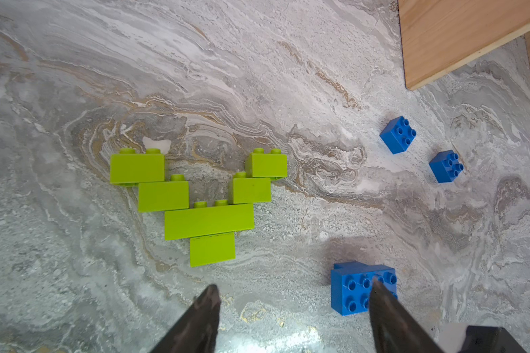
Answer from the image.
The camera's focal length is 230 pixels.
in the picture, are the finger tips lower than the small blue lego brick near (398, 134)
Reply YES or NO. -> YES.
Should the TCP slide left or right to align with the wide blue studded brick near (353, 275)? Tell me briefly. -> The answer is right.
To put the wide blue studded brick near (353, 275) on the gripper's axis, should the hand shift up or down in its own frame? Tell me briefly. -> Move down.
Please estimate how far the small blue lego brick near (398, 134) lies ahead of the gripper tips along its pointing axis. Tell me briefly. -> 201 mm in the pointing direction.
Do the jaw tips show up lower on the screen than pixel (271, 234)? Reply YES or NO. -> YES.
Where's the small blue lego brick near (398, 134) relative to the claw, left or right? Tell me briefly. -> The answer is right.
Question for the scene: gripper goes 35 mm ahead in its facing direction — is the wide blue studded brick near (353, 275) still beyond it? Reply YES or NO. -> YES
